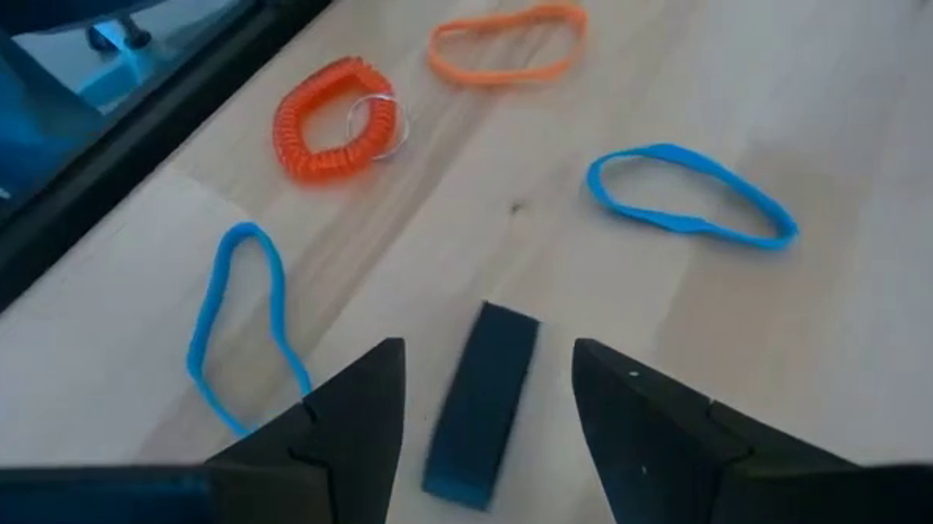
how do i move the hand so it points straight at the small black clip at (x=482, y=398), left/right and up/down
Go 0.1 centimetres to the left and 2.7 centimetres down.
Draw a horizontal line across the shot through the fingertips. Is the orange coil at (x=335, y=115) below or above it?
The orange coil at (x=335, y=115) appears above the fingertips in the shot.
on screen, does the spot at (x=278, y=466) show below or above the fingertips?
The spot at (x=278, y=466) appears below the fingertips in the shot.
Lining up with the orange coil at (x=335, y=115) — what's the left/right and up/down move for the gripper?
Shift 5.6 centimetres to the left and 4.5 centimetres up.
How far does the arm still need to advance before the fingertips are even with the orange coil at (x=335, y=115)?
About 11.2 centimetres.
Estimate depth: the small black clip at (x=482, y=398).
It's about 14.2 centimetres away.
